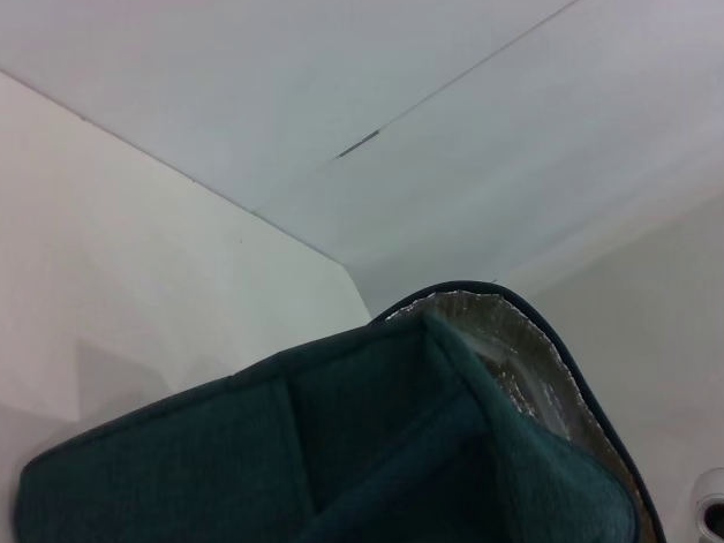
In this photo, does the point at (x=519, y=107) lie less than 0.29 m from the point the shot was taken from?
No
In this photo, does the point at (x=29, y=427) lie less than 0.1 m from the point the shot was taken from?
No
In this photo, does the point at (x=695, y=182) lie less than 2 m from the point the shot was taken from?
Yes
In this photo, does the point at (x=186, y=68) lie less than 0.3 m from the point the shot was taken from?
No
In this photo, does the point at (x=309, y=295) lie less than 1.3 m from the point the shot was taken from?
Yes
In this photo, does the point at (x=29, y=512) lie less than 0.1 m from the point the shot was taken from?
No
